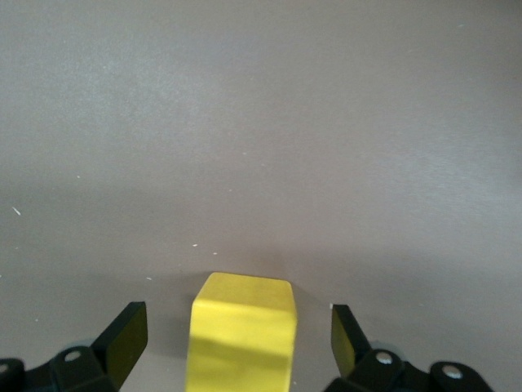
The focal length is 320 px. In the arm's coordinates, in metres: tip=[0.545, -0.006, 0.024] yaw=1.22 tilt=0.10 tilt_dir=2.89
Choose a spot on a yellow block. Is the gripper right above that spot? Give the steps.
Yellow block: at (243, 334)
Spot straight below the gripper: (242, 312)
Error right in the image ~ 0.002 m
Error up in the image ~ -0.002 m
Image right, in the arm's axes = (cos(yaw), sin(yaw)) = (cos(1.22), sin(1.22)) = (0.344, 0.939)
Image up, in the arm's axes = (-sin(yaw), cos(yaw)) = (-0.939, 0.344)
Move = error right * image right + error up * image up = 0.002 * (0.344, 0.939) + (-0.002) * (-0.939, 0.344) = (0.003, 0.001) m
Goal = tip + move = (0.545, -0.006) + (0.003, 0.001) = (0.548, -0.005) m
Distance to move = sqrt(0.003**2 + 0.001**2) = 0.003 m
Lined up (within 0.02 m)? 0.003 < 0.02, so yes
